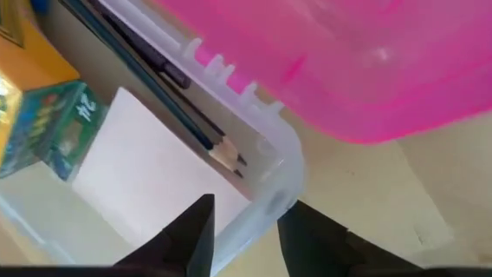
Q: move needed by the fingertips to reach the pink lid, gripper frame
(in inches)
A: right by 2.0; up by 1.9; forward by 0.7
